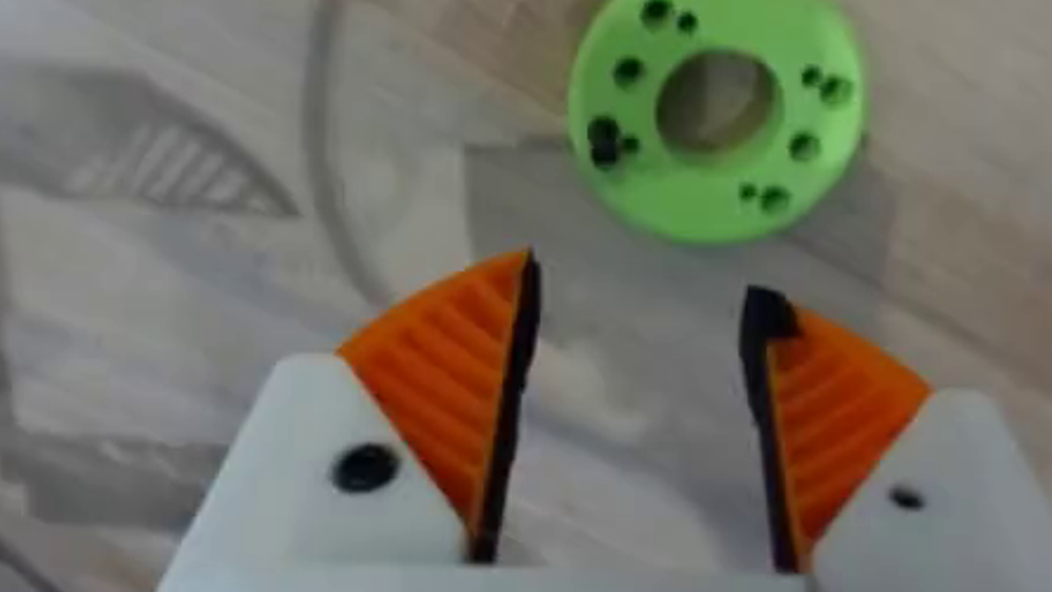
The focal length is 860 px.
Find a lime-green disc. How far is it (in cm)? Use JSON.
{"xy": [718, 1], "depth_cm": 24.1}
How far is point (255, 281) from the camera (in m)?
0.294
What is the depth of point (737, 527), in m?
0.343
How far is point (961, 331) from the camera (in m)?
0.310
